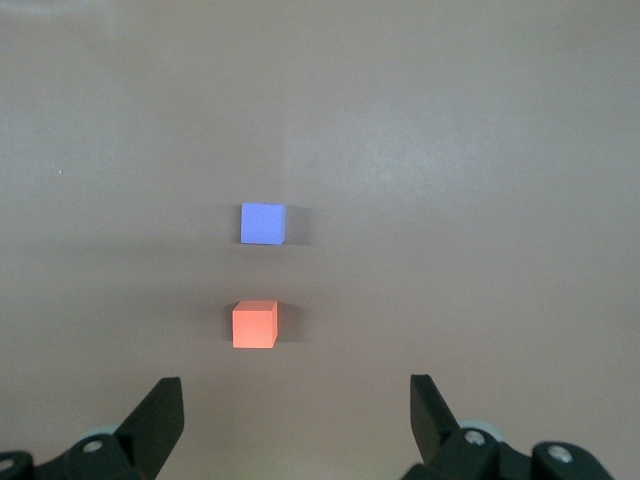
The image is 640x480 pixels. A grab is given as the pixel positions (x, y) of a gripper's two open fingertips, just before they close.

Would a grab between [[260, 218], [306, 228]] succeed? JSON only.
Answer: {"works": false, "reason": "finger_hits_object"}

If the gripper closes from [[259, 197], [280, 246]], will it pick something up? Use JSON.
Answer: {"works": true}

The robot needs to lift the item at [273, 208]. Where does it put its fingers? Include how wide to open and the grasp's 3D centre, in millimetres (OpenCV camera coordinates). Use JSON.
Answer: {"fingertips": [[239, 221], [291, 223]], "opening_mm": 82, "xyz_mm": [-89, -30, 608]}

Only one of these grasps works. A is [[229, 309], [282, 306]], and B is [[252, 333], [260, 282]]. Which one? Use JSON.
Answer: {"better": "A", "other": "finger_hits_object"}

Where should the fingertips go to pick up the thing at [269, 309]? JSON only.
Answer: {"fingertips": [[231, 316], [282, 332]]}

